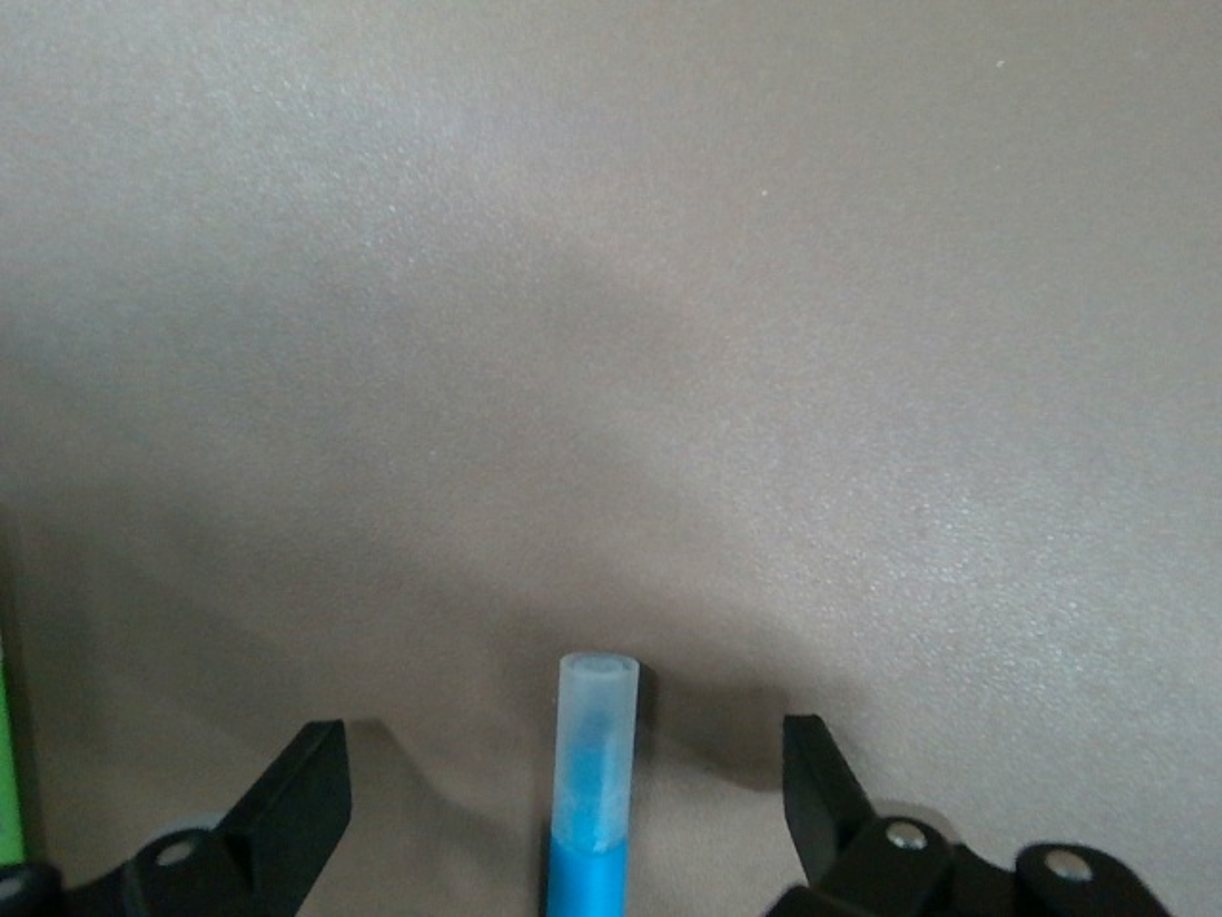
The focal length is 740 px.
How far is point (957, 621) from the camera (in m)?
0.145
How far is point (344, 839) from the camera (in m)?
0.150
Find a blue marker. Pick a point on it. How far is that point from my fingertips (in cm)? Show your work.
Where the fingertips would meet: at (566, 730), depth ≈ 16.4 cm
Blue marker: at (589, 812), depth ≈ 14.0 cm
Forward = object depth − fingertip depth = 14.0 − 16.4 = -2.4 cm
Right of the fingertips ≈ 0.6 cm
Down from the fingertips ≈ 0.7 cm
Straight-line distance = √(forward² + right² + down²) = √((-2.4)² + 0.6² + 0.7²) = 2.6 cm
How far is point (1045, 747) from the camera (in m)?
0.145
